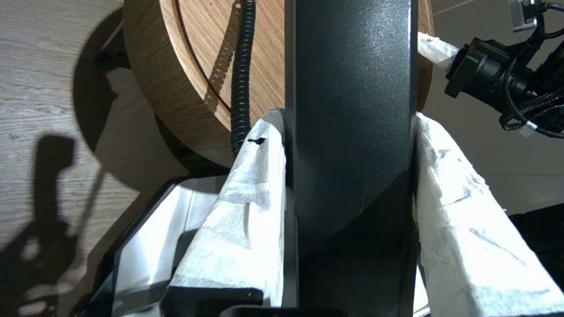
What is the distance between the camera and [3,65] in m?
0.789

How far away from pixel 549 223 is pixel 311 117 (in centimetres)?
62.6

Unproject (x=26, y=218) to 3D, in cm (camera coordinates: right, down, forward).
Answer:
(-50.4, 11.8, 82.0)

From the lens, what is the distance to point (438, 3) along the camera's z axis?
114.0 centimetres

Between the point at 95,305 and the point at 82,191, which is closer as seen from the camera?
the point at 95,305

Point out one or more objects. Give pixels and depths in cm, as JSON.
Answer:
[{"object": "black phone handset", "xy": [349, 70], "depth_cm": 9.0}]

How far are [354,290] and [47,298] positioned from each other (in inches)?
36.63

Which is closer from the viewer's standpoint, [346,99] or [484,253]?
[484,253]

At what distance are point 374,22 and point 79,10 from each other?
934mm

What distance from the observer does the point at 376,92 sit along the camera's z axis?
9.0 cm

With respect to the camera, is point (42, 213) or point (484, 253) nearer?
point (484, 253)

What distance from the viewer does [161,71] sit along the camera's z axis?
1.351ft

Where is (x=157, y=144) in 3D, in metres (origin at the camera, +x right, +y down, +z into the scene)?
(-0.293, -0.034, 0.958)

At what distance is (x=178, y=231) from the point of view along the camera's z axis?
0.710 meters

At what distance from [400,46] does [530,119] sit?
417mm

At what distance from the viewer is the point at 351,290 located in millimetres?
97

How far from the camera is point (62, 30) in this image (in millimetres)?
839

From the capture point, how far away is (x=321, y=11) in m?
0.088
